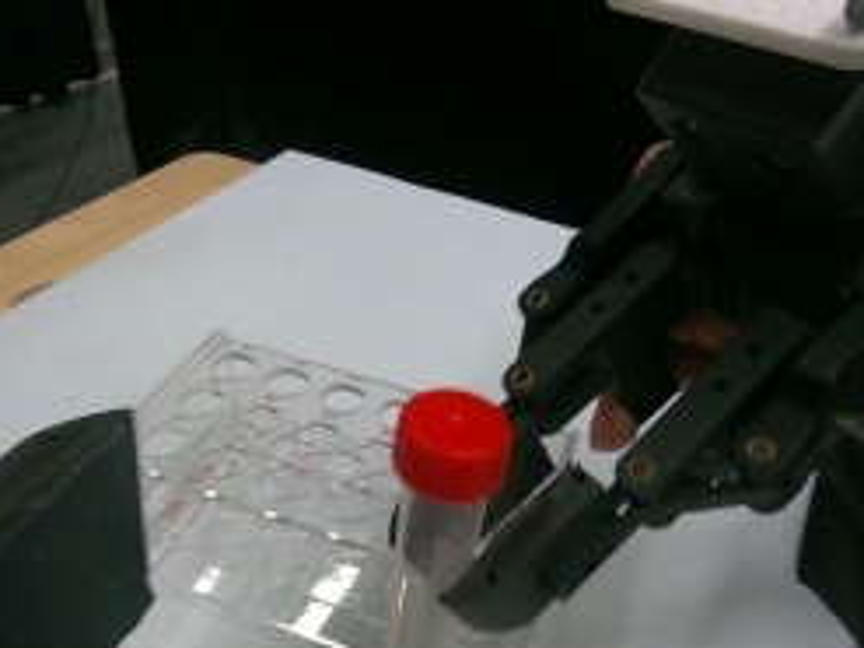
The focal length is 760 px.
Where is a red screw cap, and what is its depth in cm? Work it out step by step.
Location: (449, 453)
Edges: (396, 434), (506, 456)
Size in the image = sqrt((506 - 396)^2 + (456 - 434)^2) = 112 px
Real size ≈ 2.0 cm
Depth = focal length * real size / size in the image = 760 * 2.0 / 112 = 13.6 cm
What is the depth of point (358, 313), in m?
0.462
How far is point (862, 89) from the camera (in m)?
0.132
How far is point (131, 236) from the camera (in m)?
0.560
